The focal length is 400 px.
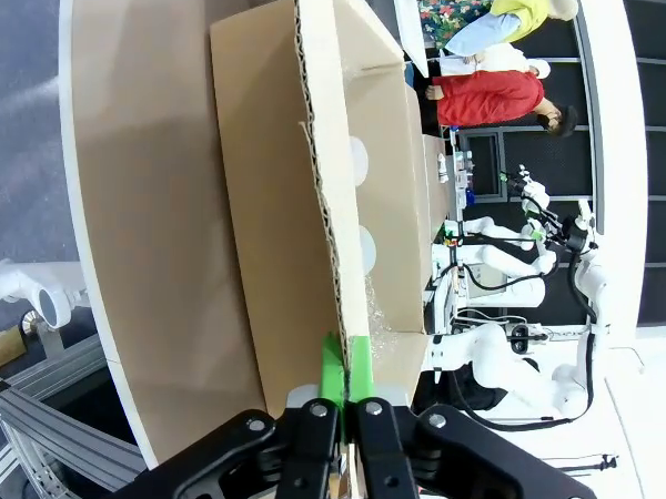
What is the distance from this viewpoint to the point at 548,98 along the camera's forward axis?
13.789 ft

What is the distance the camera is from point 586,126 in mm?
4085

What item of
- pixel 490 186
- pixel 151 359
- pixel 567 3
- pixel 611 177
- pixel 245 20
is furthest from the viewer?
pixel 490 186

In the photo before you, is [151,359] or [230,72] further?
[230,72]

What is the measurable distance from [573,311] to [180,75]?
5.79 meters

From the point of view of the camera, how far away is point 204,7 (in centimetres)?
25.4

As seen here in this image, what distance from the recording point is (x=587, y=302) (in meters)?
0.96

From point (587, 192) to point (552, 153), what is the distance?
67.0 cm

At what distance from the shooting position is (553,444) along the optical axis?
325.8 centimetres

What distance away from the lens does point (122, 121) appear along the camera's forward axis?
196 mm

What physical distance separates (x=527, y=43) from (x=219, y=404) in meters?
5.23

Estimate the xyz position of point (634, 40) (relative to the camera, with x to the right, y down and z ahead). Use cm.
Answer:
(364.2, -253.5, 337.9)

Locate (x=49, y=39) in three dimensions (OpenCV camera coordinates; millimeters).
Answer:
(-832, -623, 854)

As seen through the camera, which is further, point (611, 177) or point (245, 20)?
point (611, 177)

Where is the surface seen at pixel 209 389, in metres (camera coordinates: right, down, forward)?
(-0.086, 0.097, 0.259)

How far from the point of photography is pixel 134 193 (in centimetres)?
20.7

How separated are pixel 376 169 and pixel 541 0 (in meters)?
1.83

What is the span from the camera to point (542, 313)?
5.01 meters

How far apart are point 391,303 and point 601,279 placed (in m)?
0.72

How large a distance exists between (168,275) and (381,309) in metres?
0.37

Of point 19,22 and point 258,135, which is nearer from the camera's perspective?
point 258,135

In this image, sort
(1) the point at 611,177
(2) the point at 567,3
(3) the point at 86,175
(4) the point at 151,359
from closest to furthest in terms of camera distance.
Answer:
(3) the point at 86,175
(4) the point at 151,359
(2) the point at 567,3
(1) the point at 611,177

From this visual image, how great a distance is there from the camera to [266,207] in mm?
265
